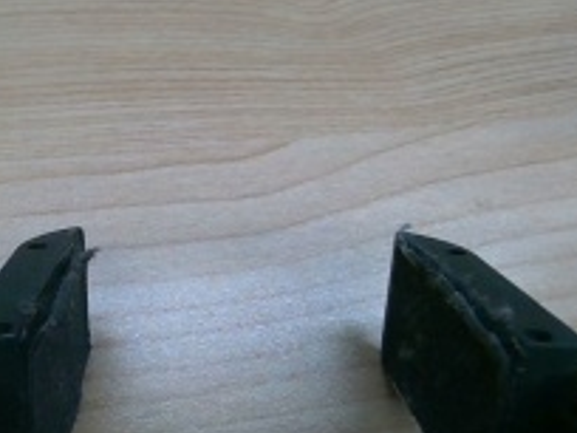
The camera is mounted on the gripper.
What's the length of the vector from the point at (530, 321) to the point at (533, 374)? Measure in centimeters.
0.7 cm.

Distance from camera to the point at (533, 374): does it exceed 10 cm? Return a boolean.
False

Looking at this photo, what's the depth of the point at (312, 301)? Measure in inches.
4.5 in.

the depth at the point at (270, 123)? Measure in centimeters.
13.8 cm.

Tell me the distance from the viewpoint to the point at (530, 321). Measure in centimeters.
7.5 cm.

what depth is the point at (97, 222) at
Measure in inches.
4.6 in.

